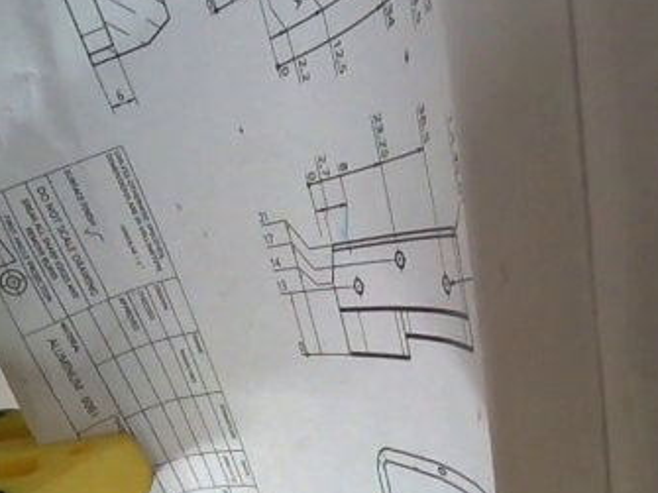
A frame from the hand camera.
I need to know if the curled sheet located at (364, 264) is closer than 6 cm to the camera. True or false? false
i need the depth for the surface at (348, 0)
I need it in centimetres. Roughly 12.6 cm.
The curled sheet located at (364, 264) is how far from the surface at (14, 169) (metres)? Roughly 0.086 m.
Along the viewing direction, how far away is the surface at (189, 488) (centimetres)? 19.5 cm from the camera.
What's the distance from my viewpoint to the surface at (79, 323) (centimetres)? It's about 18.6 cm away.
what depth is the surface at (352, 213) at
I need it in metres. It's about 0.137 m away.
